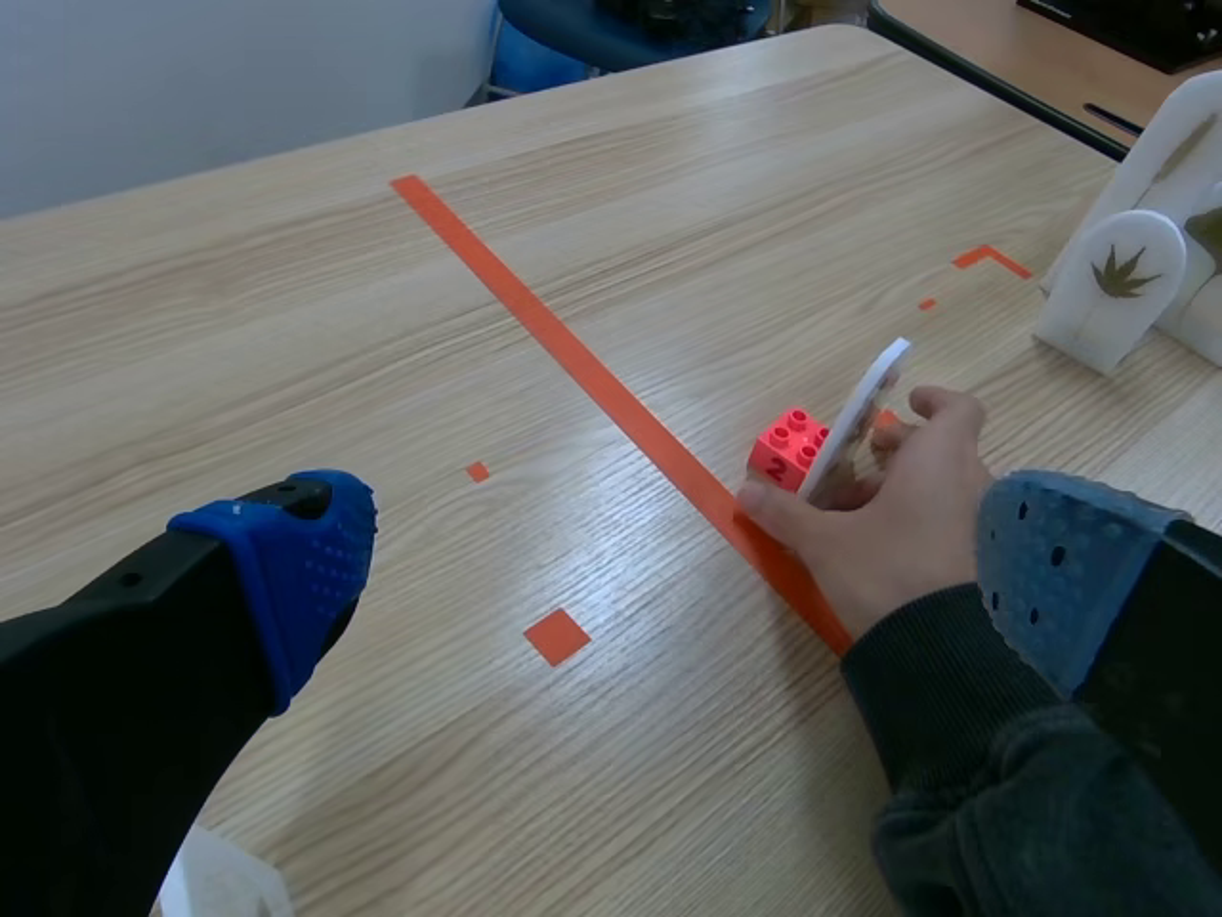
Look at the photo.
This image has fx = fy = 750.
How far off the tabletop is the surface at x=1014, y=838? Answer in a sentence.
Its height is 9.1 cm.
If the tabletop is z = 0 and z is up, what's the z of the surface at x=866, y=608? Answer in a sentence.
It's 4.5 cm up.
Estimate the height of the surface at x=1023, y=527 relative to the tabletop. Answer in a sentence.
Its height is 20.5 cm.
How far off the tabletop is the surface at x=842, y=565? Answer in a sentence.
It's 4.2 cm up.
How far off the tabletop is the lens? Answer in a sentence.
It's 28.1 cm up.
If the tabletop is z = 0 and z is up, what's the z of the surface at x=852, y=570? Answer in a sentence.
Its height is 4.4 cm.
